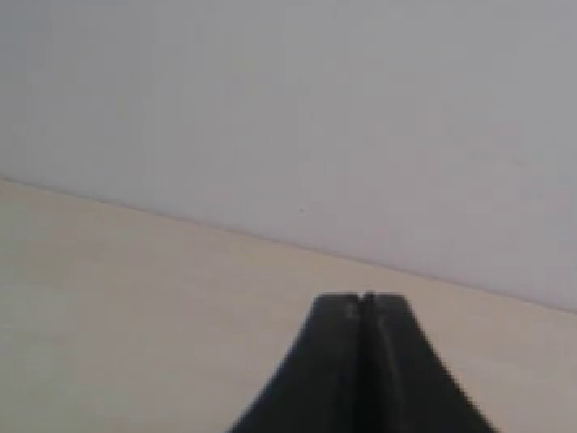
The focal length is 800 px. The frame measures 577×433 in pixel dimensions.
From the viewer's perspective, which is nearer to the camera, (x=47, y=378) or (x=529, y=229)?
(x=47, y=378)

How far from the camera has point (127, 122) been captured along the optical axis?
2.238 ft

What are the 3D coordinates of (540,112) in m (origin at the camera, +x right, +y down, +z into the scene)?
(0.204, -0.083, 0.626)

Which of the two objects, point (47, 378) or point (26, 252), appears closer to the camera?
point (47, 378)

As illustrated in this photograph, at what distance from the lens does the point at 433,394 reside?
0.289 ft

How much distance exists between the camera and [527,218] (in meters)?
0.671

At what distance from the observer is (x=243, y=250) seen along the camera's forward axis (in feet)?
2.263

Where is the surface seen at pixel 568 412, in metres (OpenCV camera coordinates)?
(0.196, 0.137, 0.563)

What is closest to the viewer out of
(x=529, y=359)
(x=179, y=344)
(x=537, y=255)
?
(x=179, y=344)

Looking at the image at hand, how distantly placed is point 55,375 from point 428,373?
0.442 metres

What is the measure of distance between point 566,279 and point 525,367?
12.3cm

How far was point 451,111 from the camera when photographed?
636mm

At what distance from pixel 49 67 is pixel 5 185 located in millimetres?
115

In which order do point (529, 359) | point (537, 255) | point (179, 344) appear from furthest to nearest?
point (537, 255)
point (529, 359)
point (179, 344)

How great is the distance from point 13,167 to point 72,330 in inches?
9.02

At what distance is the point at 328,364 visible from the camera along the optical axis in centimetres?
9.5

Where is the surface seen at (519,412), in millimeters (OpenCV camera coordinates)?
(158, 134, 552)

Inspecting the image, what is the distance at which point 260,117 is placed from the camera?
26.10 inches

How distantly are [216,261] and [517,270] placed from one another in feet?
0.859

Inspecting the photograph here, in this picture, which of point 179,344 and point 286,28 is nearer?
point 179,344

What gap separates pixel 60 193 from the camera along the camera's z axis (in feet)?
2.360

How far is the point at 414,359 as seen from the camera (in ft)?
0.314
